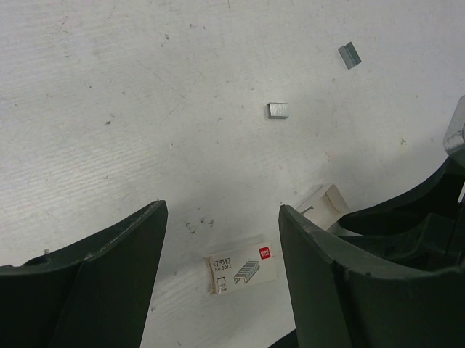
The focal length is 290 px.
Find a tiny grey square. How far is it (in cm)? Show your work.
Location: (278, 109)
Endpoints: (269, 110), (288, 110)
Size in the image = 288 - 269 = 19 px
Real size: about 1.7 cm
Distance = focal length * real size / size in the image = 290 * 1.7 / 19 = 25.9 cm
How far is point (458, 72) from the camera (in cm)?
34.9
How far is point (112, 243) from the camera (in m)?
0.09
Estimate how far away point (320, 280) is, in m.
0.08
